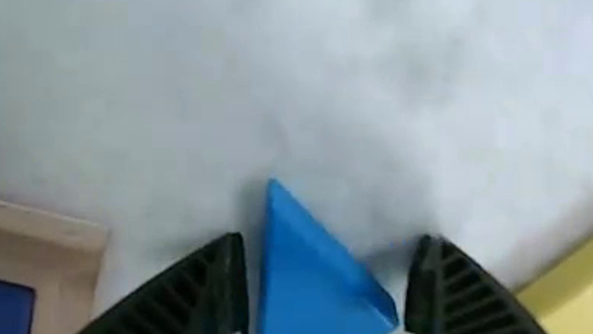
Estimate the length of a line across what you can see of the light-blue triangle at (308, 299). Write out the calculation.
Actual size ≈ 2.4 cm
Endpoints: (257, 297), (396, 303)
Apparent size = sqrt((396 - 257)^2 + (303 - 297)^2) = 139 px
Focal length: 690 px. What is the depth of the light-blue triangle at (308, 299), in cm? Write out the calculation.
Depth = focal length * actual size / apparent size = 690 * 2.4 / 139 = 11.9 cm
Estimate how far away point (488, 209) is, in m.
0.12
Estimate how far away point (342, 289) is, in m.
0.12
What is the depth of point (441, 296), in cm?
10.5
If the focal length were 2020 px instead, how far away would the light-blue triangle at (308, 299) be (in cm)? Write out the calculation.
Depth = focal length * actual size / apparent size = 2020 * 2.4 / 139 = 34.9 cm
